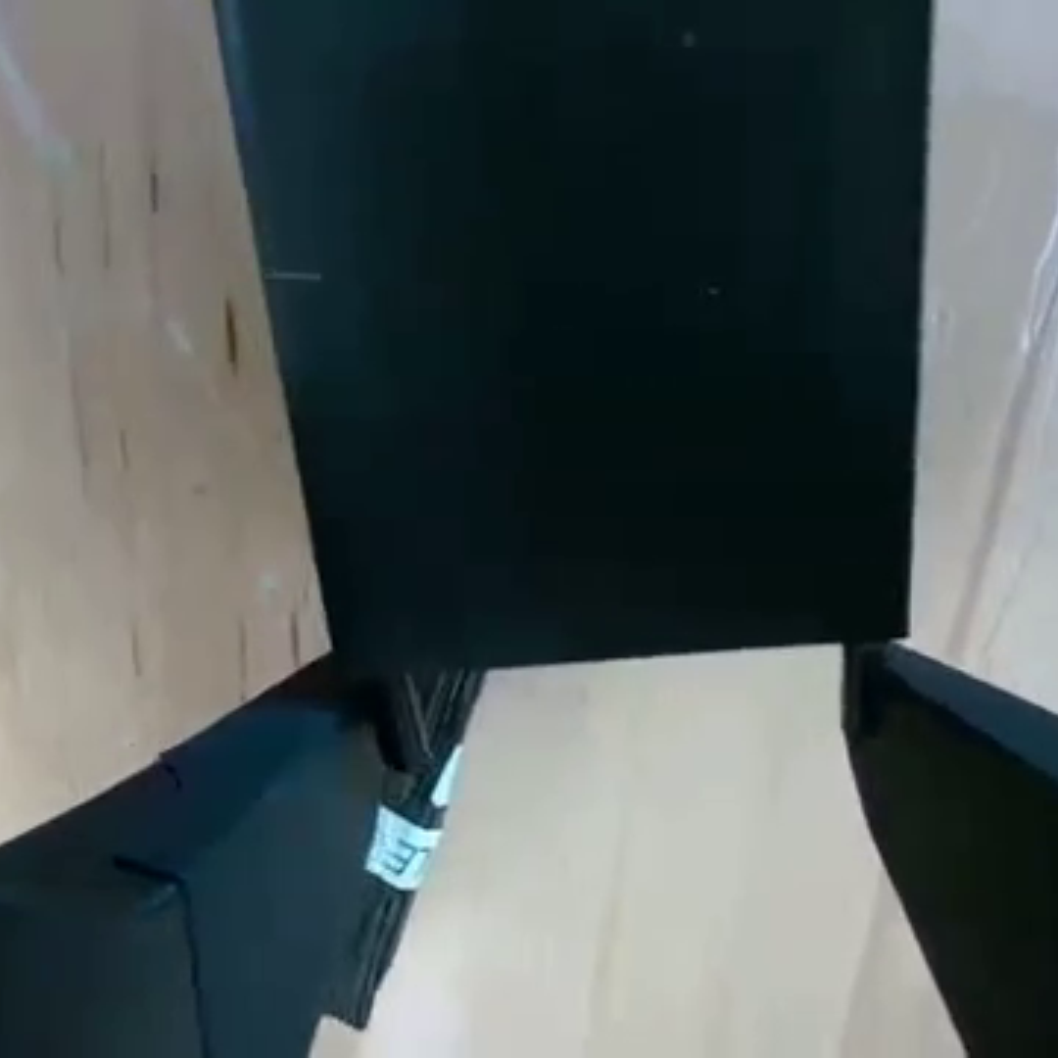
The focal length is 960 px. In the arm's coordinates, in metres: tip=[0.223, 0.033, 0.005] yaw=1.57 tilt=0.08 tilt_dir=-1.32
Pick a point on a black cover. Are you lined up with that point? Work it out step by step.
Black cover: pixel (589, 189)
Where the gripper would land: (651, 607)
Gap right in the picture ≈ -0.007 m
Gap up in the picture ≈ 0.055 m
Picture right, in the arm's axes = (cos(yaw), sin(yaw)) = (cos(1.57), sin(1.57)) = (0.001, 1.000)
Picture up, in the arm's axes = (-sin(yaw), cos(yaw)) = (-1.000, 0.001)
Move = gap right × picture right + gap up × picture up = -0.007 × (0.001, 1.000) + 0.055 × (-1.000, 0.001) = (-0.055, -0.007) m
Target = tip + move = (0.223, 0.033) + (-0.055, -0.007) = (0.168, 0.026) m
Distance to move = √((-0.055)² + (-0.007)²) = 0.055 m
Lined up (within 0.02 m)? 0.055 ≥ 0.02, so no
